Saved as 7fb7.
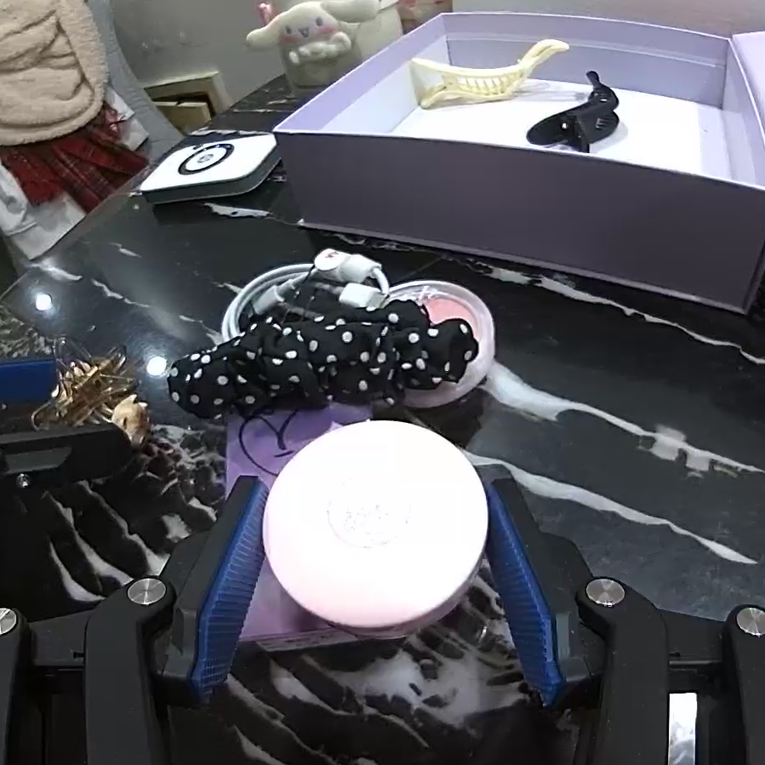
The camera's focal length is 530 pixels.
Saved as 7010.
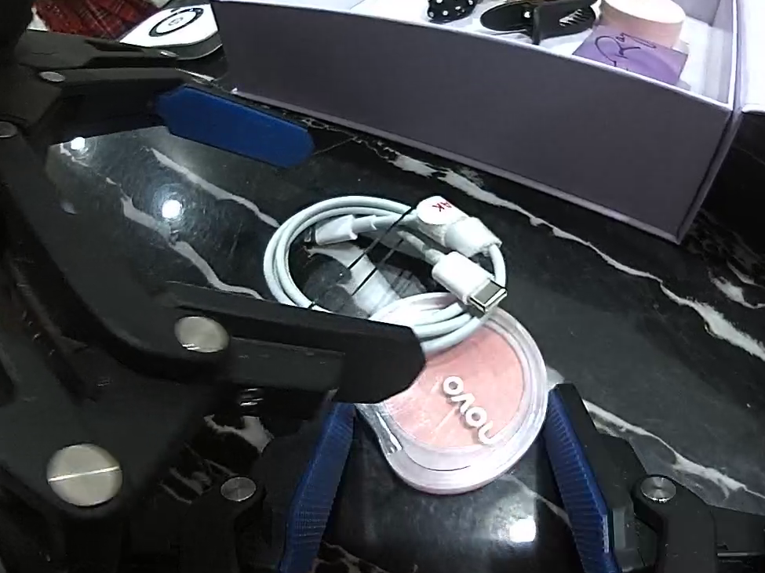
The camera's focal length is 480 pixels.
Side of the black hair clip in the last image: right.
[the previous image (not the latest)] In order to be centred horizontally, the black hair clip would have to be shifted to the left.
